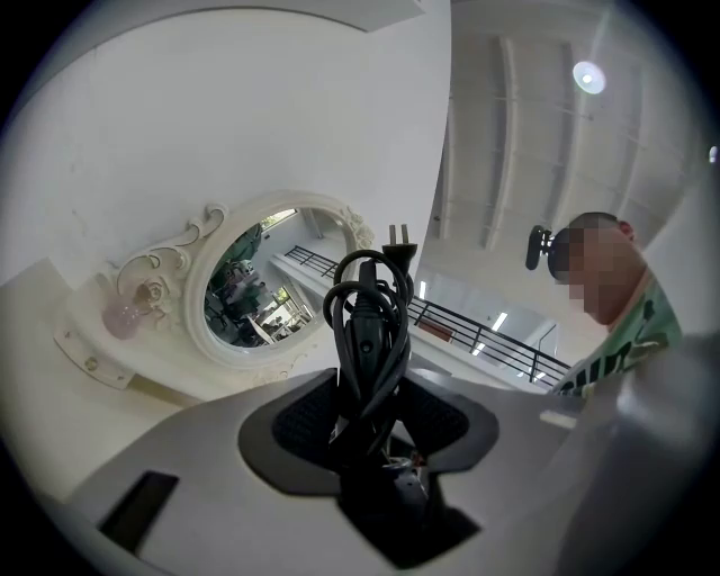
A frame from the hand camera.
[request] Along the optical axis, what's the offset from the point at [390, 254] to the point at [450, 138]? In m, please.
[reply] Approx. 3.03 meters
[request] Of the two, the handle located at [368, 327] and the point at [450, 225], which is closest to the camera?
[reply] The handle located at [368, 327]
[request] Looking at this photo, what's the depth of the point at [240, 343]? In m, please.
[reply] Approx. 0.47 meters
